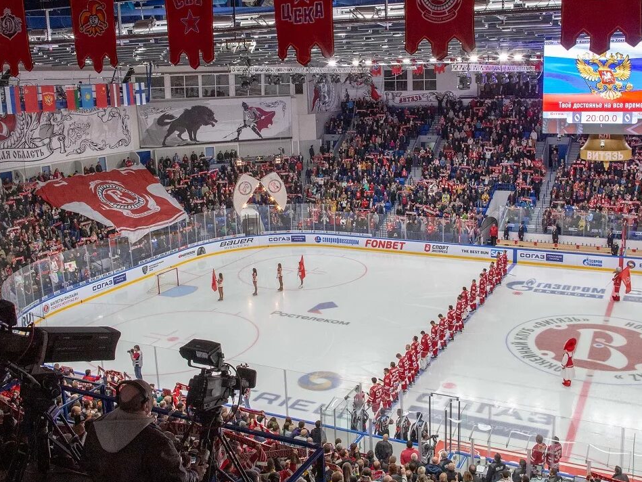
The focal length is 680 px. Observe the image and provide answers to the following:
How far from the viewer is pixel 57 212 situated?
90.8ft

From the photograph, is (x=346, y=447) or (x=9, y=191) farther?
(x=9, y=191)

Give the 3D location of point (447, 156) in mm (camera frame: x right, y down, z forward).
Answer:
(6695, -4493, 35340)

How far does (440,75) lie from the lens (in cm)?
4229

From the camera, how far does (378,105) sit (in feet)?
141

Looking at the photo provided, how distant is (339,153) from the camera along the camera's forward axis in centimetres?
3882

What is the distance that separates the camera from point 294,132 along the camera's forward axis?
4026 cm

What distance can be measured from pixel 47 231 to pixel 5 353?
915 inches

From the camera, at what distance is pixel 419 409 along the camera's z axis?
1432 cm

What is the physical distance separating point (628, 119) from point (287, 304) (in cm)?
1226

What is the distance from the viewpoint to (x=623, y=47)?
19.4 meters

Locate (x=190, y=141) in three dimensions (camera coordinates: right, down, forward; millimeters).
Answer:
(-6905, -5314, 36104)

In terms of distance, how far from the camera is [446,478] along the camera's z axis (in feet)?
27.9

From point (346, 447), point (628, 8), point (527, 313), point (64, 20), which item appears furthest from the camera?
point (527, 313)

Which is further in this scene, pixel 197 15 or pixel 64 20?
pixel 64 20

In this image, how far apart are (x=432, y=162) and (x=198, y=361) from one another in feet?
106

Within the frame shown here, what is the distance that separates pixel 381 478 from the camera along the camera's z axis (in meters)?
8.29

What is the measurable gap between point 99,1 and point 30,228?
1911 centimetres

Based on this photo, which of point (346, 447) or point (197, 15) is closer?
point (197, 15)

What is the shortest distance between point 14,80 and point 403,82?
80.2ft

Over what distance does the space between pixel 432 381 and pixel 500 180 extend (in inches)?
725

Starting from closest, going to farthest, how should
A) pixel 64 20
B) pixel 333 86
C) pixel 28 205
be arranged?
pixel 64 20, pixel 28 205, pixel 333 86

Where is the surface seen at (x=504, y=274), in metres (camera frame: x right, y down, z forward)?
(6.78, 1.23, 24.80)
